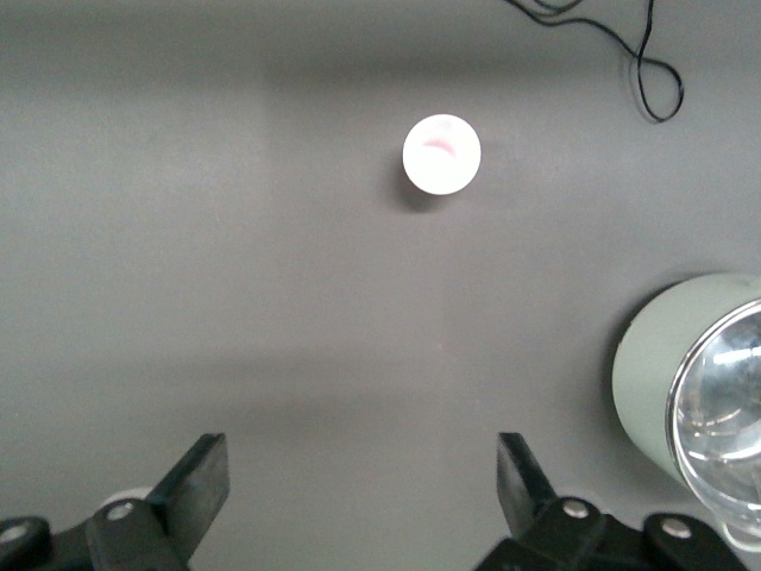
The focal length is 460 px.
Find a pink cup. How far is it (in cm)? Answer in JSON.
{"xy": [440, 156], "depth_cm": 53.0}
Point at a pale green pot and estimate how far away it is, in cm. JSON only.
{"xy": [666, 370], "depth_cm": 44.4}
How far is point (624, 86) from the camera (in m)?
0.518
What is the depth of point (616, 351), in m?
0.561
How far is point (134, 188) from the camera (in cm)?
54.3
